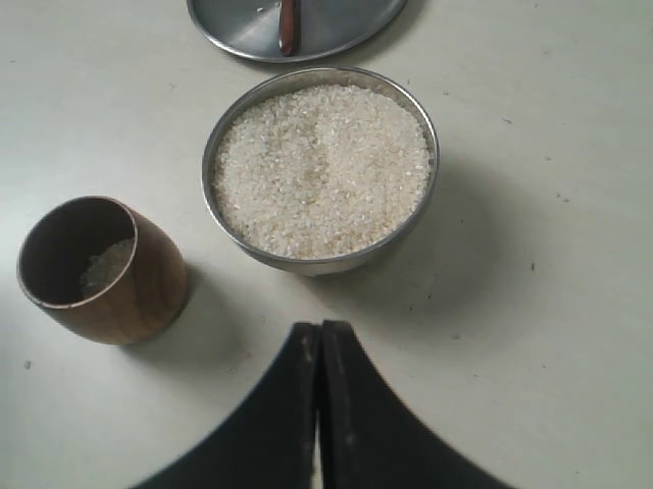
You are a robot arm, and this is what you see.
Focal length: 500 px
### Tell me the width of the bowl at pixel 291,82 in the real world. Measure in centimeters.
13.4 cm

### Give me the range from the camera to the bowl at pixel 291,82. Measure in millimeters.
326 mm

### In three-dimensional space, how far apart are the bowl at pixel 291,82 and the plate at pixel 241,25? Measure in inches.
5.6 in

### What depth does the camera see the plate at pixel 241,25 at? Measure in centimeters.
43.3 cm

